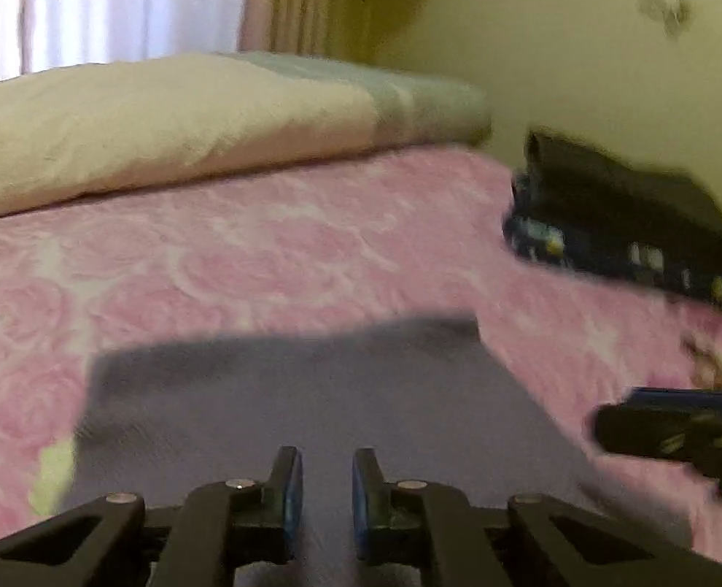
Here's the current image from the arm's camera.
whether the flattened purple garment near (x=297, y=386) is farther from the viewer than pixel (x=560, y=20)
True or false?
false
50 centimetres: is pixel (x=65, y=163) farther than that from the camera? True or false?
true
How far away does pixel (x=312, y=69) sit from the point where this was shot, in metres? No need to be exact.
1.13 metres
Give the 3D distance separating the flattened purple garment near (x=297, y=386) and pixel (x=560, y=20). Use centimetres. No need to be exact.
186 centimetres
